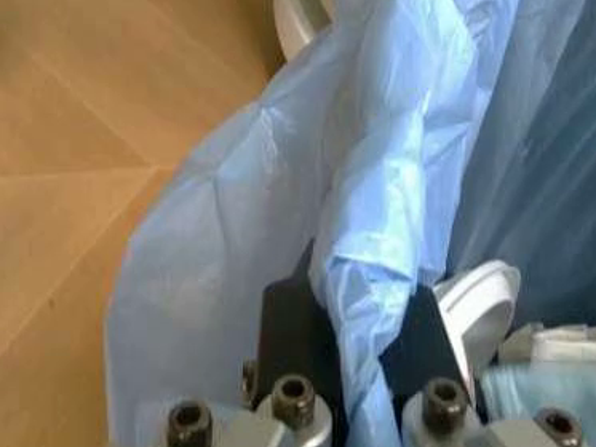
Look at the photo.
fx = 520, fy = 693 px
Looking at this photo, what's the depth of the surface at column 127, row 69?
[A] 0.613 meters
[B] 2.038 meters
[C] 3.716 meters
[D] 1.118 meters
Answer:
A
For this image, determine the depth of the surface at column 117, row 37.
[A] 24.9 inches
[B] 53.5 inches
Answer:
A
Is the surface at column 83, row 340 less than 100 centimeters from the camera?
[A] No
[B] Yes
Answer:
B
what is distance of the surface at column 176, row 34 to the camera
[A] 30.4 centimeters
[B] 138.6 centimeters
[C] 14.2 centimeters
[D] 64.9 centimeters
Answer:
D
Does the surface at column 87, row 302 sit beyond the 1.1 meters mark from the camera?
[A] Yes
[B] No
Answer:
B
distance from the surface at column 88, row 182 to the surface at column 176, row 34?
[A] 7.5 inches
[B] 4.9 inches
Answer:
A
